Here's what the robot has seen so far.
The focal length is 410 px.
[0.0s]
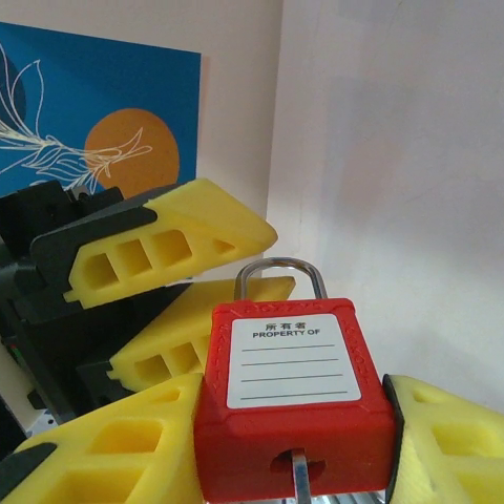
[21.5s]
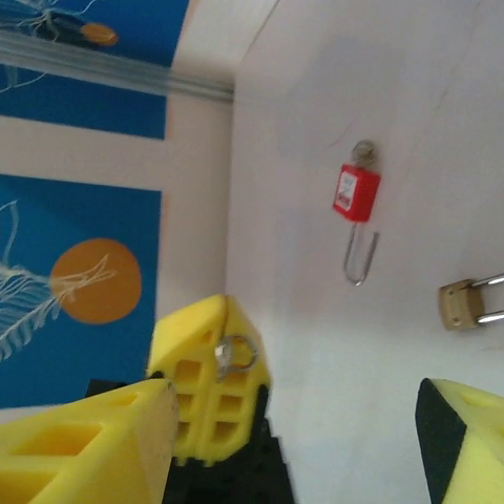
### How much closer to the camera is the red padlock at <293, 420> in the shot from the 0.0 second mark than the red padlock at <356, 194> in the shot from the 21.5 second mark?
28.9 centimetres.

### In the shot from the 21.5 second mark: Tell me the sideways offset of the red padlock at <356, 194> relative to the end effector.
5.2 centimetres right.

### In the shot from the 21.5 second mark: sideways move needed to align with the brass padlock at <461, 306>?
10.2 centimetres right.

